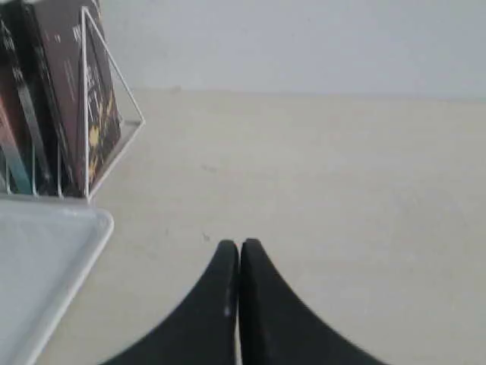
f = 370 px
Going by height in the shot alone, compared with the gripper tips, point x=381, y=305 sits lower.
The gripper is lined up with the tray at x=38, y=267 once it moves 18.6 cm left and 13.9 cm down.
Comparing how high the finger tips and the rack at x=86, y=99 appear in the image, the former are lower.
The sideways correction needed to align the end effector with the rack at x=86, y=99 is 16.7 cm left.
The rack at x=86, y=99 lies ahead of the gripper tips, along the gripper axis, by 31.4 cm.
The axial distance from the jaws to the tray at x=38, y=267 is 19.8 cm.
